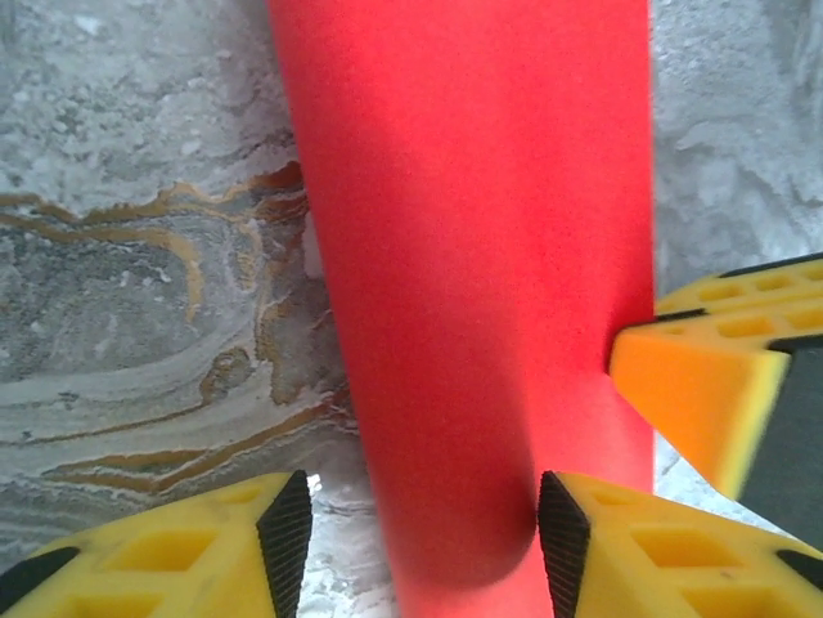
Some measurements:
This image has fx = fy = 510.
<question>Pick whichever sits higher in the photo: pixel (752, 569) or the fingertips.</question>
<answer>the fingertips</answer>
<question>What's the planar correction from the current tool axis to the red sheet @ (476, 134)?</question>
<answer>0.9 cm to the right and 6.1 cm up</answer>
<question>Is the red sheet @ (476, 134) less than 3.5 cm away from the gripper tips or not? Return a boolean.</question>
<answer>false</answer>
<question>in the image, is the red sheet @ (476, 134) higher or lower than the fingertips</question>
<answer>higher</answer>
